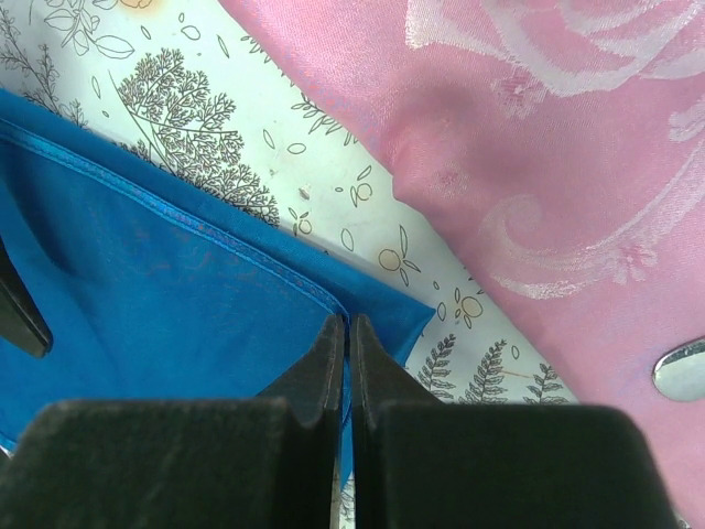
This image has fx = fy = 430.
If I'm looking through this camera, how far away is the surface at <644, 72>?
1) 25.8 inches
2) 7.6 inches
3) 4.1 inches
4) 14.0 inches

3) 4.1 inches

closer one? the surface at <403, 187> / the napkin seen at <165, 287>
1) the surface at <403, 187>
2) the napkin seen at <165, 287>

1) the surface at <403, 187>

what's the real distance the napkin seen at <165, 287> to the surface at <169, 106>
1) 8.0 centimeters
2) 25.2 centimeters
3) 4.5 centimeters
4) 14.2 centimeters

1) 8.0 centimeters

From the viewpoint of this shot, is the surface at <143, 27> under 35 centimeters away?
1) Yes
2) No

1) Yes

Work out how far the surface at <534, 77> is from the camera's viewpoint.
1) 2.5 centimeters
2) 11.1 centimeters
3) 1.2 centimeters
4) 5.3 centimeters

2) 11.1 centimeters

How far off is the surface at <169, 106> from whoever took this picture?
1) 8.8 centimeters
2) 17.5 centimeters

2) 17.5 centimeters

